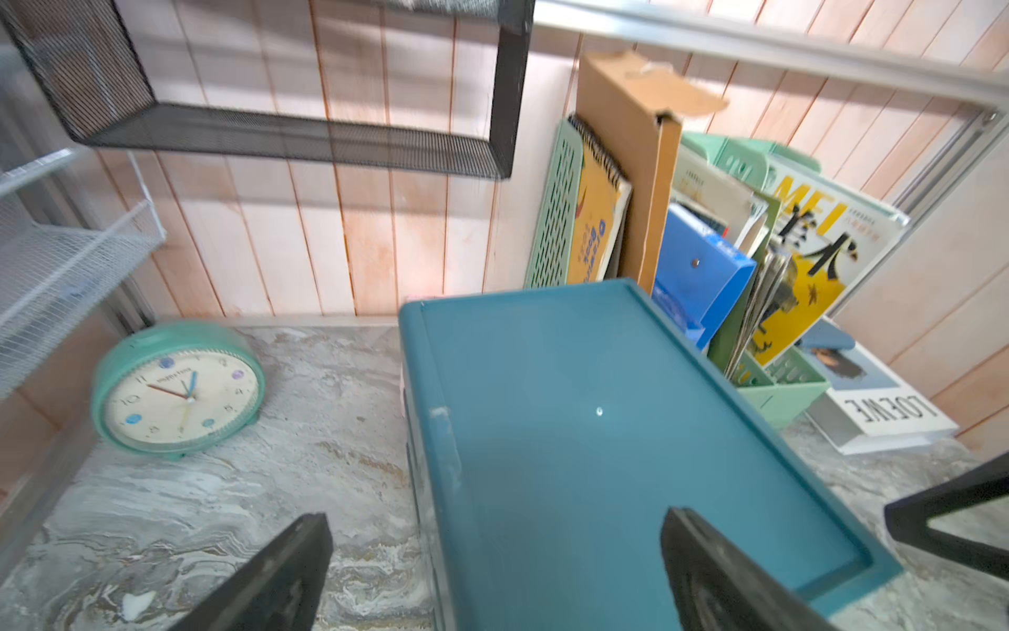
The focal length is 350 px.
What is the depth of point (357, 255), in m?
0.502
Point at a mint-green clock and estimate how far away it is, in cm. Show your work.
Position in the image: (180, 382)
Opposite edges: (178, 322), (178, 456)
Apparent size = 456 - 322 = 134 px
Actual size ≈ 12.7 cm
Distance = focal length · actual size / apparent size = 350 · 12.7 / 134 = 33.2 cm
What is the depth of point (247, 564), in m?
0.076
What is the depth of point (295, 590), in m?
0.082
